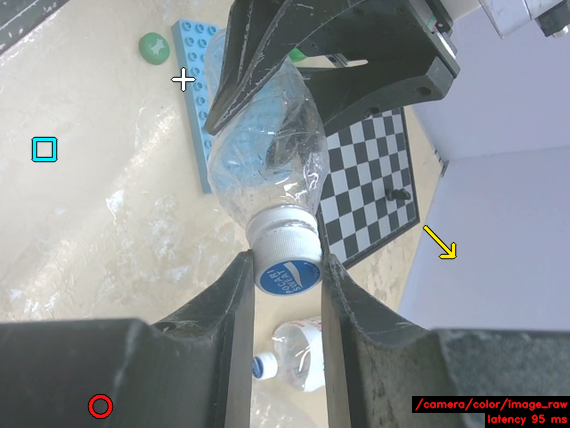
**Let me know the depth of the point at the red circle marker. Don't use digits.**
Three centimetres

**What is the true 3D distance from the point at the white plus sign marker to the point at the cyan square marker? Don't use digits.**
Sixteen centimetres

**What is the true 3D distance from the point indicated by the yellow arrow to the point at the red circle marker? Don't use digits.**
Eighty centimetres

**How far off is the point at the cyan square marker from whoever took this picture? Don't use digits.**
Thirty centimetres

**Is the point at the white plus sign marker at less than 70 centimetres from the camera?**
Yes

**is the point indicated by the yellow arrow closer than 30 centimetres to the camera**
No

